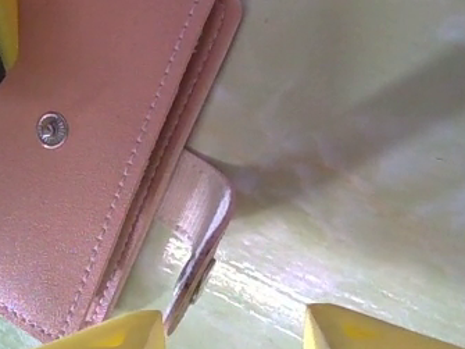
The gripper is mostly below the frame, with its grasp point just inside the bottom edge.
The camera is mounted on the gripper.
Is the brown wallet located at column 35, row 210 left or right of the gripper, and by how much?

Left by 5.4 cm

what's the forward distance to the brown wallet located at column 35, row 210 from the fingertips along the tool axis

5.7 cm

